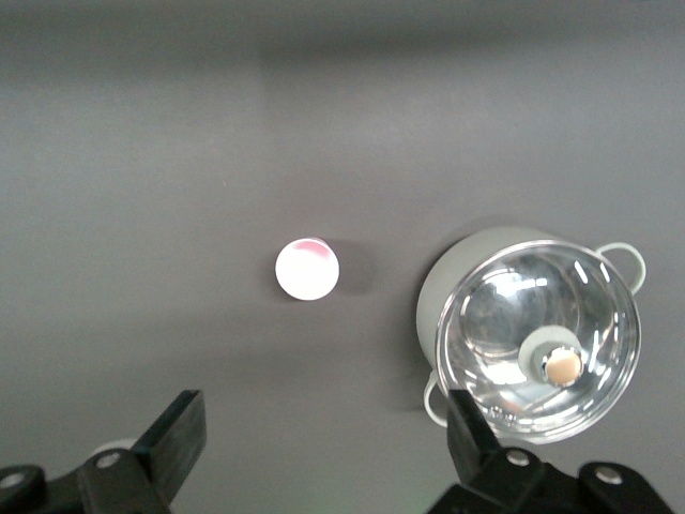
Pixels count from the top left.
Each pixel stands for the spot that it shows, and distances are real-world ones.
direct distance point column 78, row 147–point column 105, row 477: 586 millimeters
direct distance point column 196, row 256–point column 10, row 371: 337 millimeters
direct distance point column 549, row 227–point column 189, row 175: 509 millimeters
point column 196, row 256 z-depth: 587 millimeters
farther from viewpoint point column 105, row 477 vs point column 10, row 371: Point column 10, row 371
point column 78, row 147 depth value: 558 millimeters
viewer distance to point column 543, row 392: 529 millimeters
